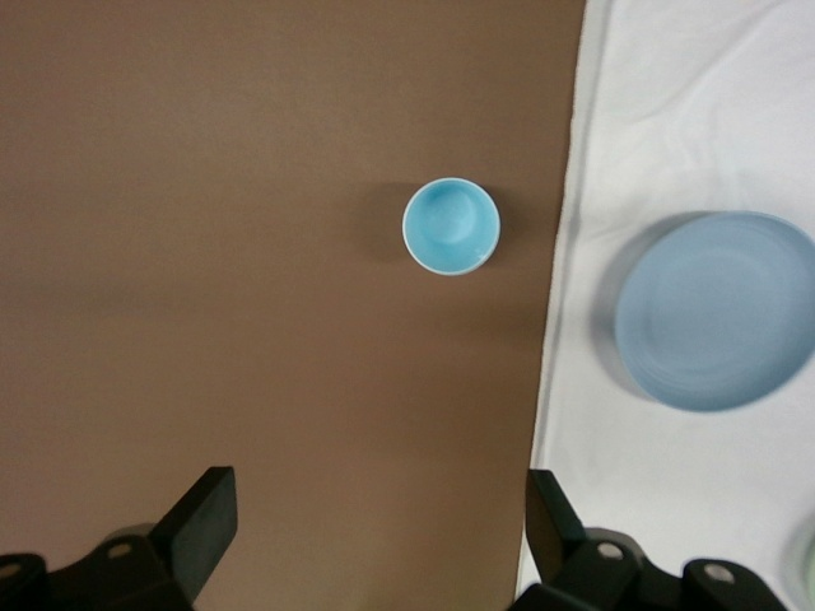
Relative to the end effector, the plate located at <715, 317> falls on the right.
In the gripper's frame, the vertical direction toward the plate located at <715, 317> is up.
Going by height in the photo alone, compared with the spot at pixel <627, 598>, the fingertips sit higher.
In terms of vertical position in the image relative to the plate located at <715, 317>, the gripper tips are further down.
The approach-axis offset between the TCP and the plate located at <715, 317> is 31.9 centimeters.
